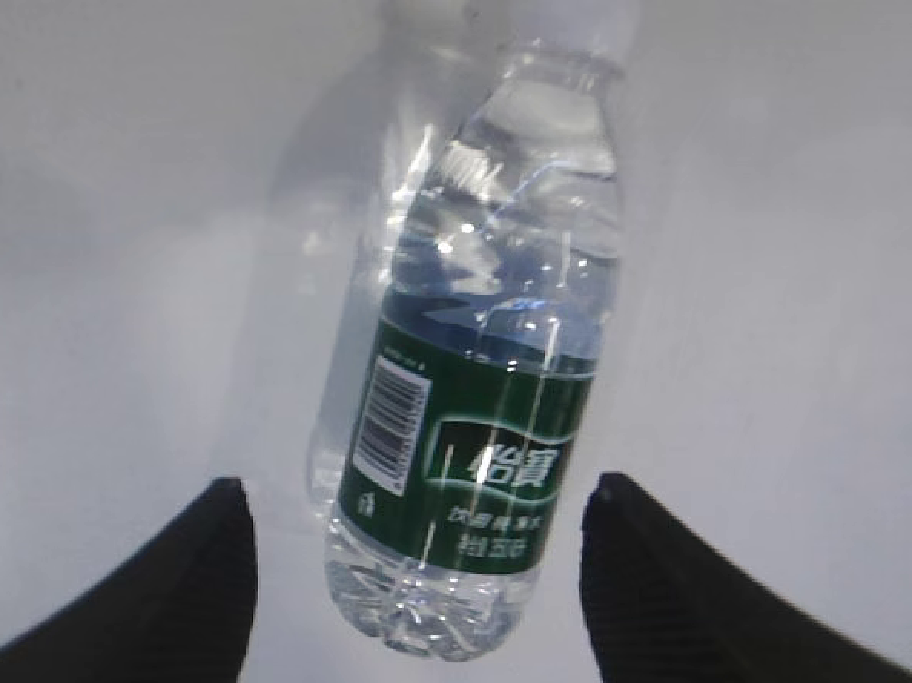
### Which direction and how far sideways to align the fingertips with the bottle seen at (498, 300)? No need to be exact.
0.02 metres right.

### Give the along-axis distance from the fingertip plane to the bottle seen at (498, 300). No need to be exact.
Around 0.07 metres.

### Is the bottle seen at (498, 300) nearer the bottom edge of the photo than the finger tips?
No.

